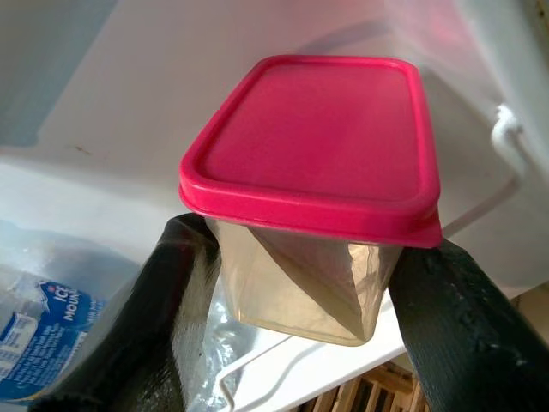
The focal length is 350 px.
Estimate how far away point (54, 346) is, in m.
0.183
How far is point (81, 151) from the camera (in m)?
0.147
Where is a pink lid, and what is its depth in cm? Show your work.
Pixel: (319, 146)
Edges: (193, 144), (434, 153)
Size in the image = √((434 − 193)² + (153 − 144)²) = 241 px
Actual size ≈ 5.5 cm
Depth = focal length × actual size / size in the image = 350 × 5.5 / 241 = 8.0 cm
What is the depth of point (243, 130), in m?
0.090
